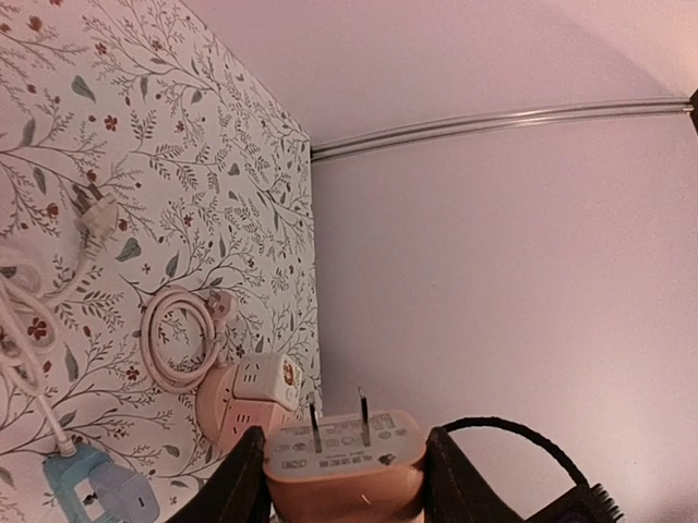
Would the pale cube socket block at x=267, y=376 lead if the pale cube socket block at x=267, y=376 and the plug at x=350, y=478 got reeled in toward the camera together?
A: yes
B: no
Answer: B
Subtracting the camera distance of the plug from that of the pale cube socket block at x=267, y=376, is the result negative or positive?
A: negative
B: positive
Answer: B
